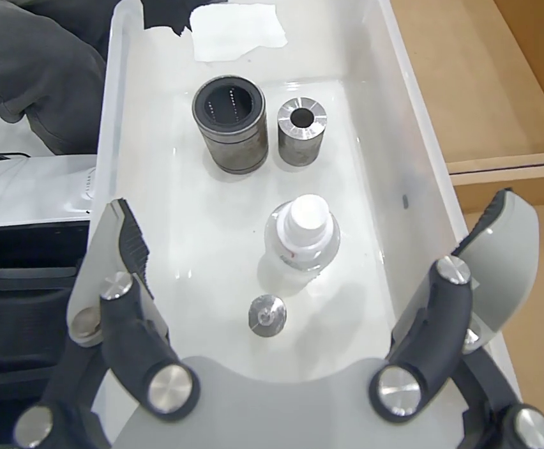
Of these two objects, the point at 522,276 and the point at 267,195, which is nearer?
the point at 522,276

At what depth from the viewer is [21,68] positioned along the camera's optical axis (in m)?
0.438

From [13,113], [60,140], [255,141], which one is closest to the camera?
[255,141]

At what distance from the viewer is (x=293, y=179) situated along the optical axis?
269 mm

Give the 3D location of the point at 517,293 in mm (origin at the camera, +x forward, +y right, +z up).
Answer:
(79, 67, -20)

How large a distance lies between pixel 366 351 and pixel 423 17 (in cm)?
35.4

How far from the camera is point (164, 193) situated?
0.270m

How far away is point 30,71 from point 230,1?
0.419 m

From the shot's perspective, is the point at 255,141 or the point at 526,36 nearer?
the point at 255,141

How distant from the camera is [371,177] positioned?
260 mm

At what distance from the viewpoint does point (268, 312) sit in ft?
0.637

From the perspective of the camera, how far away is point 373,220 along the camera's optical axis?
0.841ft

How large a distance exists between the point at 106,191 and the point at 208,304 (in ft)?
0.392

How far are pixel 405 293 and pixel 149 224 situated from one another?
8.30 inches

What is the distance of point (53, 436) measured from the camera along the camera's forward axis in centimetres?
7.2

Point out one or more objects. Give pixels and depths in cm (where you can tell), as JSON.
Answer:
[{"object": "steel bushing", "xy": [302, 129], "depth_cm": 22.3}, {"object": "black linear bearing", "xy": [231, 123]}, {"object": "small metal disc", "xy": [267, 315], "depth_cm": 19.3}, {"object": "white cap", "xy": [302, 235]}, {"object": "white paper scrap", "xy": [235, 31], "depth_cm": 23.0}]

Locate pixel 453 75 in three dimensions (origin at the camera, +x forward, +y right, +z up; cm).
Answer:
(28.4, 19.0, 15.5)

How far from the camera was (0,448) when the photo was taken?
431mm
